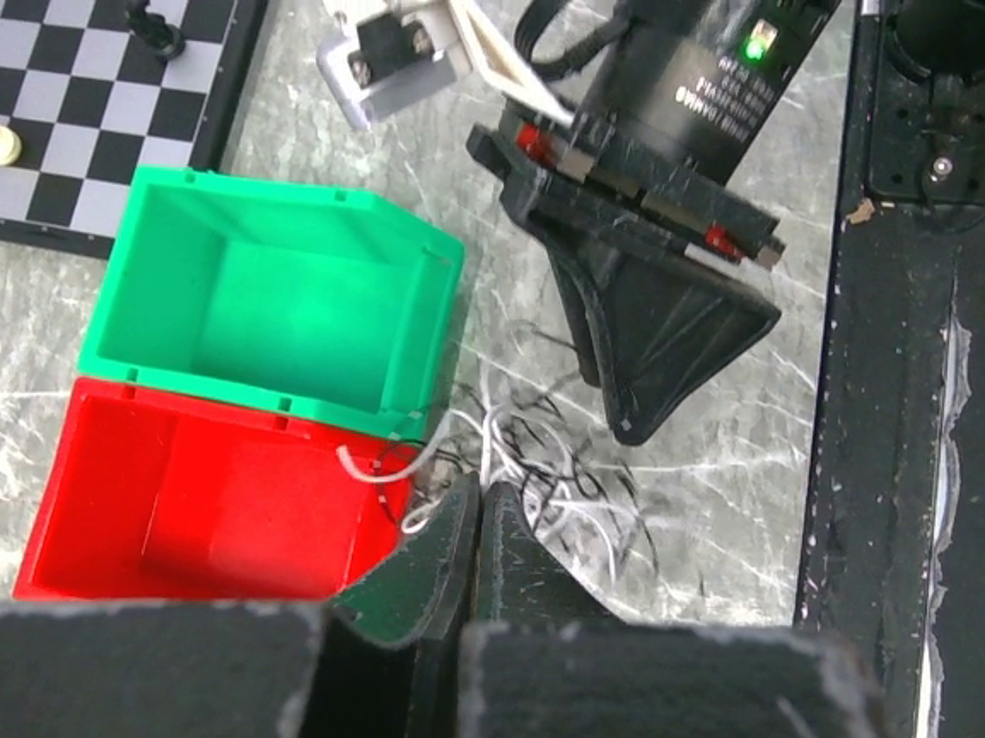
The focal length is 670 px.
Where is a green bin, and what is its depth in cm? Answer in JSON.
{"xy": [280, 298], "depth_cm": 42.6}
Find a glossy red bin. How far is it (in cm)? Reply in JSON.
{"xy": [181, 496], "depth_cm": 41.6}
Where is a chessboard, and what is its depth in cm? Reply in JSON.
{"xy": [91, 101], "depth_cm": 44.8}
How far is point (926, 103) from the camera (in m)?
0.379
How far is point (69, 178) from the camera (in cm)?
44.2
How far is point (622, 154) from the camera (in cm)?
19.0
